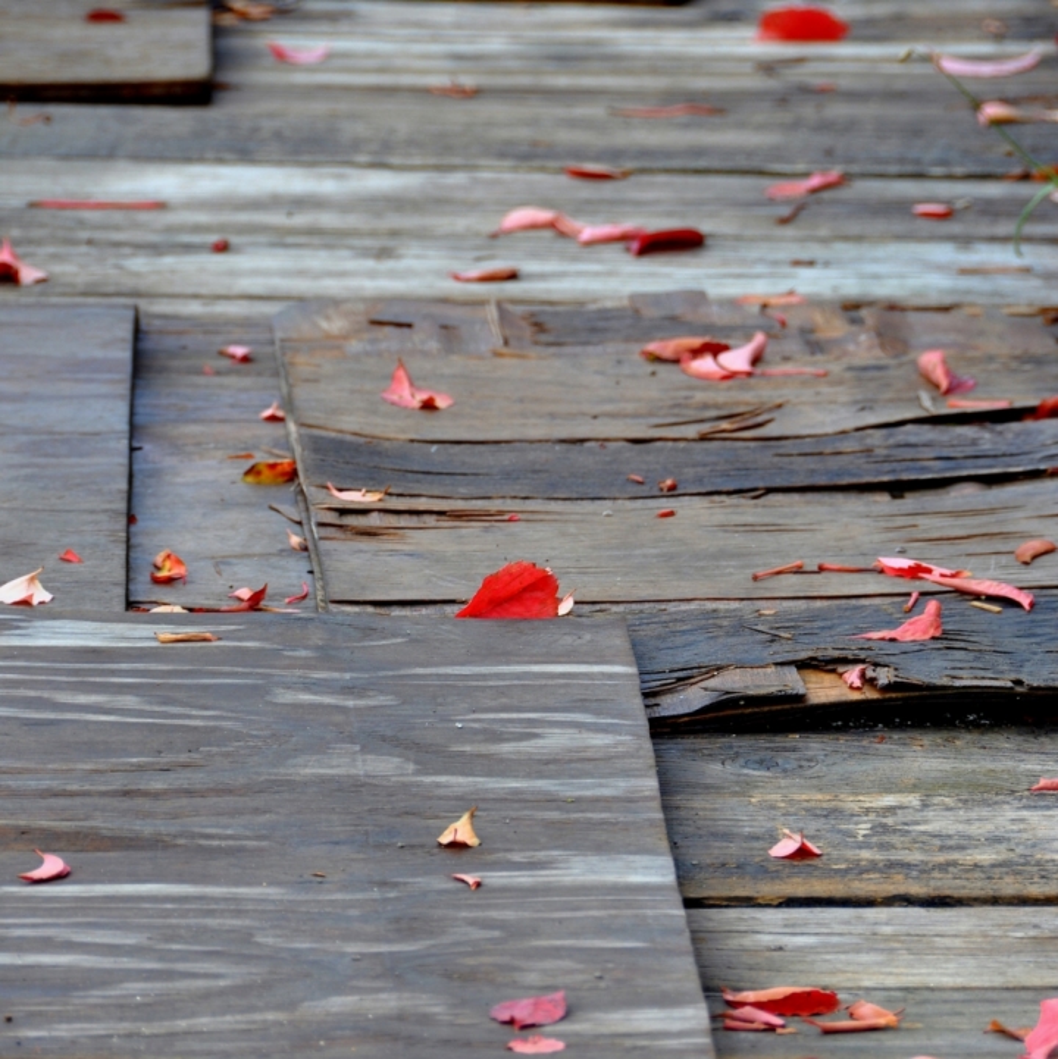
1. what is distance between the point at 180,698 and the red petal near plank edge at pixel 786,1000
Roughly is fine.
Approximately 12 inches.
2. The point at 413,864 and the point at 1052,436: which is further from the camera?
The point at 1052,436 sits farther back.
3. From where this photo was taken, how far away is the red petal near plank edge at pixel 786,1000? Roughly is fine.
The depth is 37 inches.
4. At what distance from the camera does the point at 484,623 appear? Roughly is fine.
Looks like 43 inches.
5. Work out how far the point at 180,698 is from the camera's viewpoint. Roughly is fine.
About 40 inches from the camera.
6. Give an estimate of the distance between the point at 413,864 and the point at 484,623. Roughly is fine.
Roughly 6 inches in a straight line.
